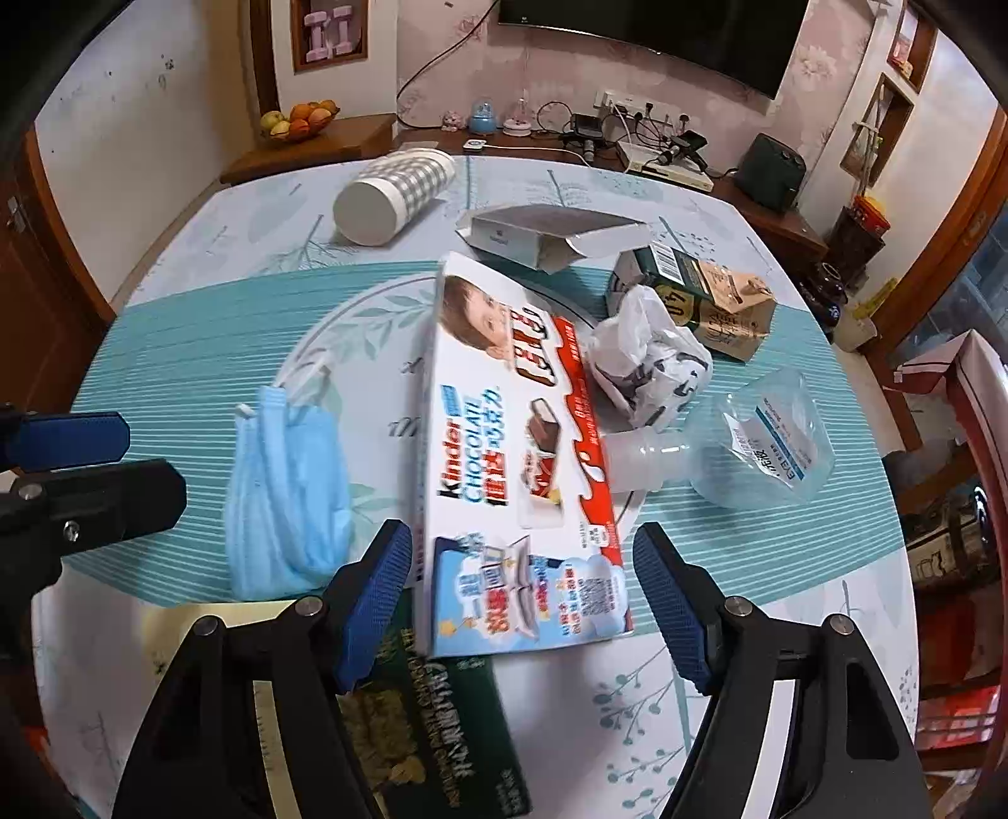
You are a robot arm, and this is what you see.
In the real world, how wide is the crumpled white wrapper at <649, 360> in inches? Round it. Maybe 2 inches.
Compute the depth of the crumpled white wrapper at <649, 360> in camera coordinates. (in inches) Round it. Depth: 7 inches.
